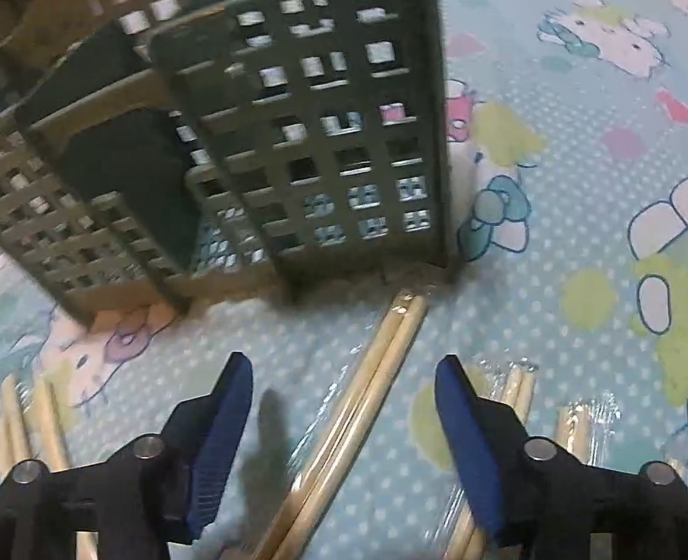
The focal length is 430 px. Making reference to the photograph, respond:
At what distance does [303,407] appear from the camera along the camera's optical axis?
0.146 metres

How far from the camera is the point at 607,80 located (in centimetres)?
20.8

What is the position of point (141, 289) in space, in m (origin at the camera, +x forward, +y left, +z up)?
(0.176, 0.089, -0.005)

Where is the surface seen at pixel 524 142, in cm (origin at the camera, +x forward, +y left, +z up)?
(19.1, -8.9, 6.7)

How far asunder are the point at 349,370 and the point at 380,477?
40 mm

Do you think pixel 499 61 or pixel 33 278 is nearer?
pixel 33 278

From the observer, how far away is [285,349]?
161 mm

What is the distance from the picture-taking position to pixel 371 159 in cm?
12.4

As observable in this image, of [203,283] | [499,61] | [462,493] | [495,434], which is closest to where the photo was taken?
[495,434]

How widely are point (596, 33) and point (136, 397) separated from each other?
1.215 ft

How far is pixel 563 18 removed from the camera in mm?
260

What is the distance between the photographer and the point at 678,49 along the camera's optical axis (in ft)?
0.716

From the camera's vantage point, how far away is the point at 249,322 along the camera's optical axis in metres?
0.171

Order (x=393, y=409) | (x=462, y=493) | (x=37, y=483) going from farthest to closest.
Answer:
1. (x=393, y=409)
2. (x=462, y=493)
3. (x=37, y=483)

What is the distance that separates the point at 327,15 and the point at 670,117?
219 mm

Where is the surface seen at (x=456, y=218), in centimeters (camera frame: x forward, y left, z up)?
(17.4, -4.7, 2.5)

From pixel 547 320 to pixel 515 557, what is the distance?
0.083 meters

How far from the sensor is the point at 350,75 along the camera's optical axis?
0.324 feet

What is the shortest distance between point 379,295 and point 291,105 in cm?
8.3

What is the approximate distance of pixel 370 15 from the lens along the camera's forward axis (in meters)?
0.088

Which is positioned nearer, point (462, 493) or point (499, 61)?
point (462, 493)

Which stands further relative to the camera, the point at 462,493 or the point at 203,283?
the point at 203,283
